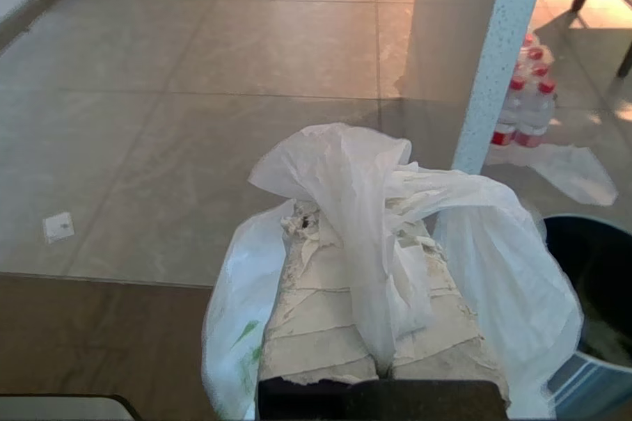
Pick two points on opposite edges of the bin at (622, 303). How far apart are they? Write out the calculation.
True size ~ 20.5 cm
Edge pixels: (621, 229), (624, 402)
Size in the image = sqrt((624 - 621)**2 + (402 - 229)**2) = 173 px
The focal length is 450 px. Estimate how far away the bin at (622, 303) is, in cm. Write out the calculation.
Depth = focal length * true size / size in the image = 450 * 20.5 / 173 = 53.3 cm
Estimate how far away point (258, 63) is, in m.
1.41
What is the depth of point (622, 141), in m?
1.19
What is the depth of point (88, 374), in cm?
75.5
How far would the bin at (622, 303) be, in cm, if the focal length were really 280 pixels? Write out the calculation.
Depth = focal length * true size / size in the image = 280 * 20.5 / 173 = 33.2 cm
